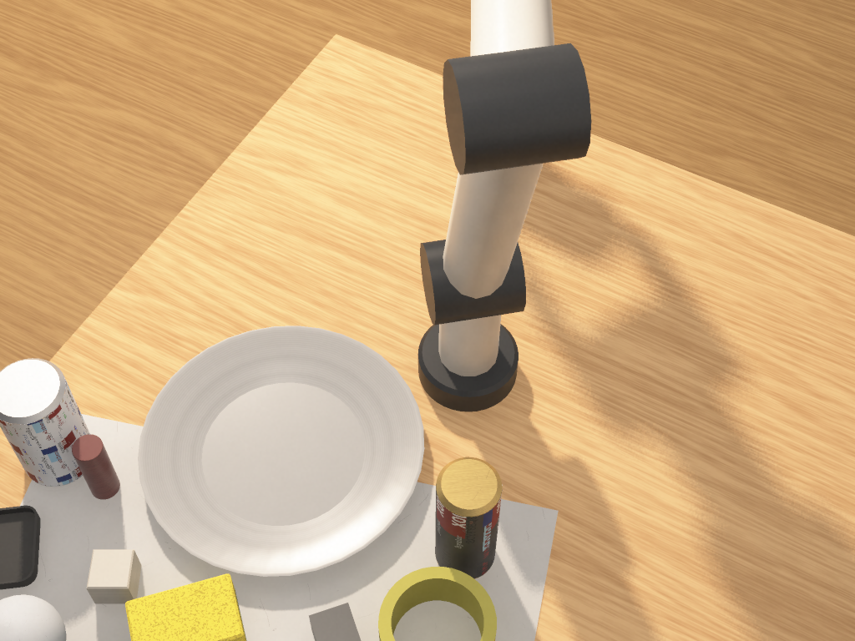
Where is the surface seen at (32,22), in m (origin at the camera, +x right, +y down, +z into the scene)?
(-0.791, -0.598, 2.455)

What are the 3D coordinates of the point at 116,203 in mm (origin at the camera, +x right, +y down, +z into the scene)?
(-554, -209, 2182)

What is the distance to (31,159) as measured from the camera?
7.356 ft

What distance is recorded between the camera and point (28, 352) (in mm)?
1999

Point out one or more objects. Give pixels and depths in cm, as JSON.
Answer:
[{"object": "block", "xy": [113, 576], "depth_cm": 103.8}, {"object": "cylinder", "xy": [96, 466], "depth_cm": 107.1}]

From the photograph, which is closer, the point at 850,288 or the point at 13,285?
the point at 850,288

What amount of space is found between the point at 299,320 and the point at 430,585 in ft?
1.076

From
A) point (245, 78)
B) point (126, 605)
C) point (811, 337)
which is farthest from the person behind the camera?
point (245, 78)

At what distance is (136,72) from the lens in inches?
93.43

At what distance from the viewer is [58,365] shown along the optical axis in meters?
1.204

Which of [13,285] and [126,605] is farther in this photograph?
[13,285]

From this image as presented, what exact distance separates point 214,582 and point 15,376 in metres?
0.245

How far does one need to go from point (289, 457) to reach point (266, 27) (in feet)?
4.919

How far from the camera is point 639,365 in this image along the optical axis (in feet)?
3.949

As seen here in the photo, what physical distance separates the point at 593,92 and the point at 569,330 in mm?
1213

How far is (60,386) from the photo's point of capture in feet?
3.433

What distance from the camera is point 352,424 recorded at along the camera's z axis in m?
1.160

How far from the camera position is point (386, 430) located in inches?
45.22
